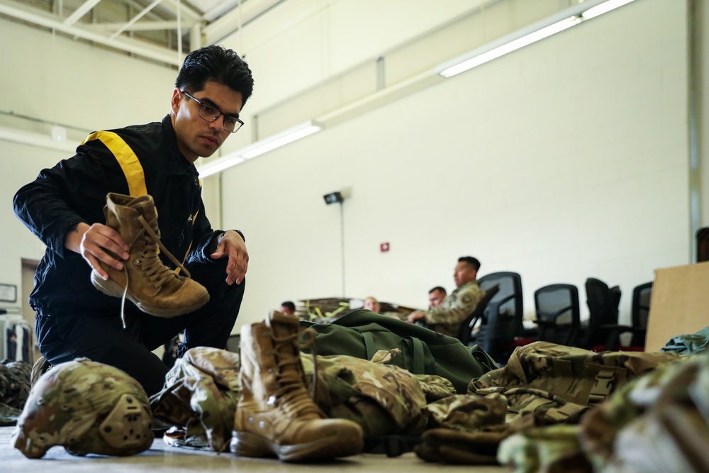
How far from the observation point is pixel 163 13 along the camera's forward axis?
33.2 feet

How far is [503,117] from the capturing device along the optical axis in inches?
278

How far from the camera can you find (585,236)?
20.5 feet

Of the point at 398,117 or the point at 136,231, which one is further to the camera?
the point at 398,117

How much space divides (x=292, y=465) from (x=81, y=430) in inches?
19.5

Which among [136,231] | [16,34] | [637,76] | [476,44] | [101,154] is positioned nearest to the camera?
[136,231]

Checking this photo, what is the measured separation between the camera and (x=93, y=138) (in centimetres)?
225

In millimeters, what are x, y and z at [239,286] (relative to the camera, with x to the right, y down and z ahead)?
(-409, 180, 2516)

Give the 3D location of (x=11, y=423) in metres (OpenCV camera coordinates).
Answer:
(-1.49, 0.81, 3.05)

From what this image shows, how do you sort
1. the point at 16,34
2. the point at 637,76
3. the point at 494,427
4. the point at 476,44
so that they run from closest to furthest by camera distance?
the point at 494,427 → the point at 637,76 → the point at 476,44 → the point at 16,34

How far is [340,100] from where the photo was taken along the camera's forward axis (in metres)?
8.84

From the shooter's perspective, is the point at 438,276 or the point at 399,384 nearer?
the point at 399,384

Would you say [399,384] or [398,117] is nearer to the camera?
[399,384]

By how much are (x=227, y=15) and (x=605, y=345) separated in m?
6.91

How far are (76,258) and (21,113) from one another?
7.59 m

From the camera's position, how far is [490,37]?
709cm

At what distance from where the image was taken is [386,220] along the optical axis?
817 cm

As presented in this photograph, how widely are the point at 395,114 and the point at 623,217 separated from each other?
10.1ft

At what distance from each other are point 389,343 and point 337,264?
21.3 ft

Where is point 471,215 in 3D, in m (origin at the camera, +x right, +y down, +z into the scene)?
(1.20, -0.22, 7.24)

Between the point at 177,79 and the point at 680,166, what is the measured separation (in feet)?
14.9

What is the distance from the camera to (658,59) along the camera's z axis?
589cm

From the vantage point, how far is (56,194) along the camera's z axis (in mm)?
2086
